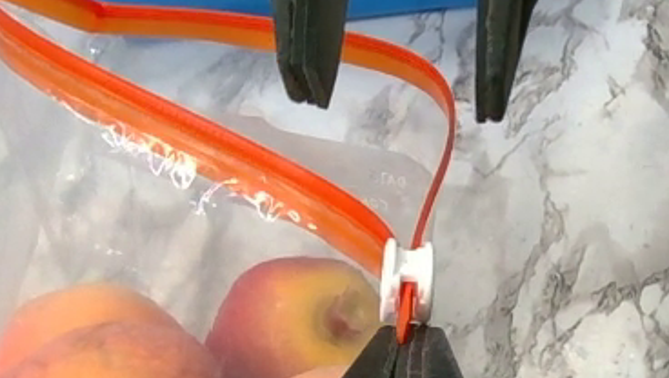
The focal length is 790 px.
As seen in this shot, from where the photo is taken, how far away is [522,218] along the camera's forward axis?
1.368 ft

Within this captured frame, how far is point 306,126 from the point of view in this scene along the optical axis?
52.4 centimetres

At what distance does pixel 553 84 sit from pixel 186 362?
319 millimetres

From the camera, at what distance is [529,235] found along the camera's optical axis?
408 mm

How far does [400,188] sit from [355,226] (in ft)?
0.95

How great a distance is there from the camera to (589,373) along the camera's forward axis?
1.137 feet

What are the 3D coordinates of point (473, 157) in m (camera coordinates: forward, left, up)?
(0.457, -0.082, 0.018)

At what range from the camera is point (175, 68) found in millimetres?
615

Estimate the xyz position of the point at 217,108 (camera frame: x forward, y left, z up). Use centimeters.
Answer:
(57.0, 7.9, 5.5)

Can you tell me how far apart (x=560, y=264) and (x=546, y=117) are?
108mm

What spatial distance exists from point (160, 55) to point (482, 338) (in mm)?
368

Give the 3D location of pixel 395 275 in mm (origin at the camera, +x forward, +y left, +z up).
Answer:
(143, -11, -16)

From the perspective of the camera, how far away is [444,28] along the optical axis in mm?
542

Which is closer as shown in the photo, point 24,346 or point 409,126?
point 24,346

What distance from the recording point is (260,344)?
0.770 feet

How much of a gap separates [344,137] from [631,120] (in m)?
0.18

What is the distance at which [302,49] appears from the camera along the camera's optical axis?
0.476 ft

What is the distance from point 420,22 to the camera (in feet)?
1.82

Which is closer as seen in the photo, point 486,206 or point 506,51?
point 506,51

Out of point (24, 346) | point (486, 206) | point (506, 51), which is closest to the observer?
point (506, 51)

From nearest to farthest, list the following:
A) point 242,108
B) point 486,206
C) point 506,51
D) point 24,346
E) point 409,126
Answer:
point 506,51, point 24,346, point 486,206, point 409,126, point 242,108

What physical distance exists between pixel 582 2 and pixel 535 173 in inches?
5.92
